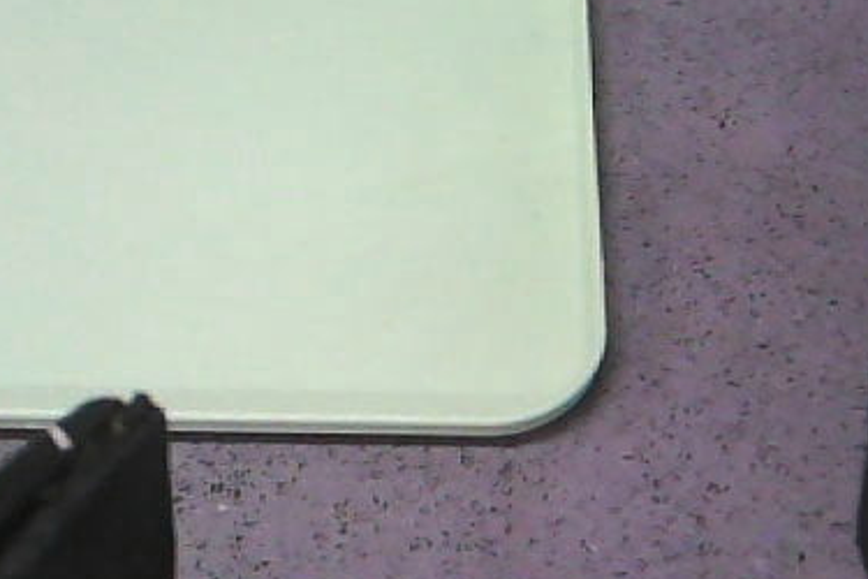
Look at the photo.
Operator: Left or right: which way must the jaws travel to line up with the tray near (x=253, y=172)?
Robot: left
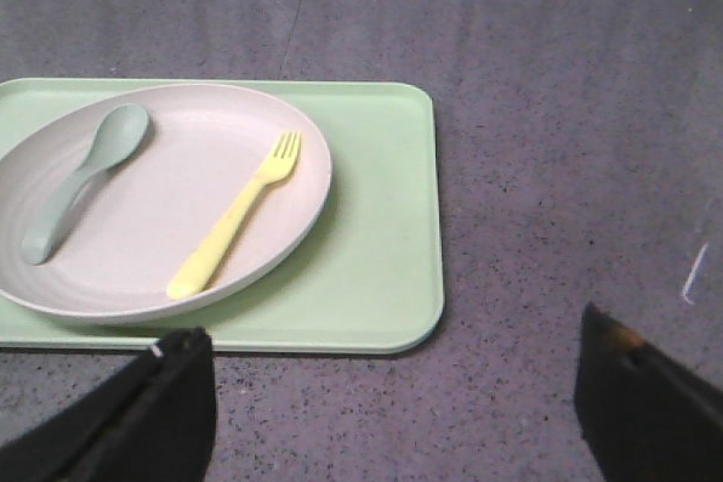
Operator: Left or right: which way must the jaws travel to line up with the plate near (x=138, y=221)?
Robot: left
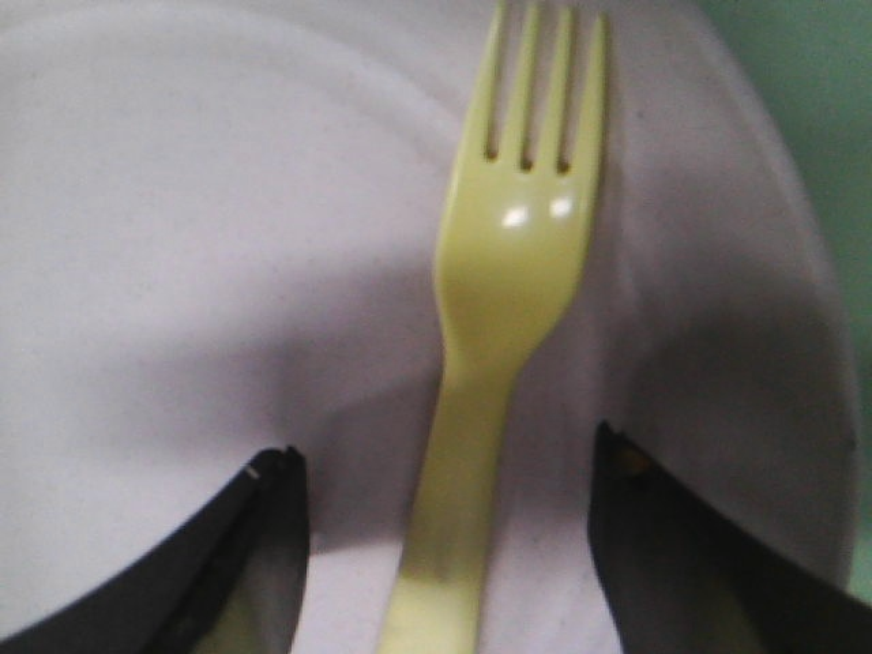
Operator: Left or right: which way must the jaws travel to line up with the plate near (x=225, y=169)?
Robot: left
